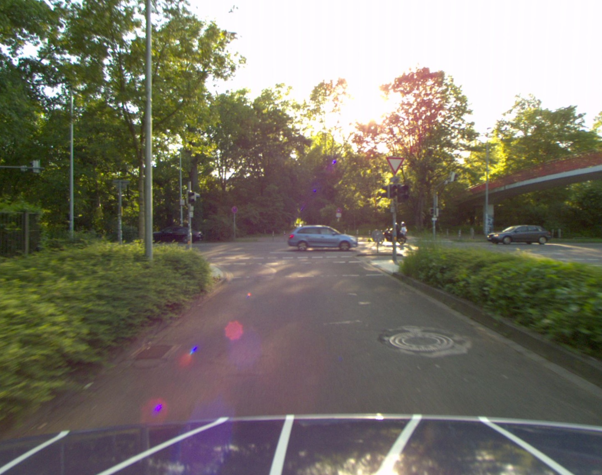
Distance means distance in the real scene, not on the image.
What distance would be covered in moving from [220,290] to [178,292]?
338cm

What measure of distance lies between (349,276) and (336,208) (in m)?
37.3

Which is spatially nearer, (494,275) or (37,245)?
(494,275)

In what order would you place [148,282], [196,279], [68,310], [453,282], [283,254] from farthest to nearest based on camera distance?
[283,254] → [196,279] → [453,282] → [148,282] → [68,310]

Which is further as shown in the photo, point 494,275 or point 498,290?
point 494,275

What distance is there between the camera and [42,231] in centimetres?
1158

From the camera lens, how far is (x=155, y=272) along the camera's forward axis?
23.5 ft

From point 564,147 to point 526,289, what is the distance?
179 ft

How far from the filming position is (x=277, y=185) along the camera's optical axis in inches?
1957

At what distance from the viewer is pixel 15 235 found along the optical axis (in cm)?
965

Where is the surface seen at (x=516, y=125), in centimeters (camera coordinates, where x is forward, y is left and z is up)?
(5558, -3135, 1637)

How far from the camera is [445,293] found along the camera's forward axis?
7525 millimetres

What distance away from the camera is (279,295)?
30.1ft

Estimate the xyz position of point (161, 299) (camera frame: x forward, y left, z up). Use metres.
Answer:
(5.88, 2.21, -0.97)

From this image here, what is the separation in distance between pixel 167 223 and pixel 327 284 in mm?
35948

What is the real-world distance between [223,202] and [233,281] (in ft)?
127

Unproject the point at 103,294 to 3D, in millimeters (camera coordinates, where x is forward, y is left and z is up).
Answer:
(5107, 2732, -784)

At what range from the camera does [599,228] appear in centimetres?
3733

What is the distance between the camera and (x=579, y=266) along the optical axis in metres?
16.4

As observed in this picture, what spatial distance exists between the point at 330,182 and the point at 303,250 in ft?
121

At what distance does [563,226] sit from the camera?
38.9 m

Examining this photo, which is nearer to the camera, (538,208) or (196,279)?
(196,279)

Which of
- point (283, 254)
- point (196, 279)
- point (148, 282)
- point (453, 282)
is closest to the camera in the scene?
point (148, 282)
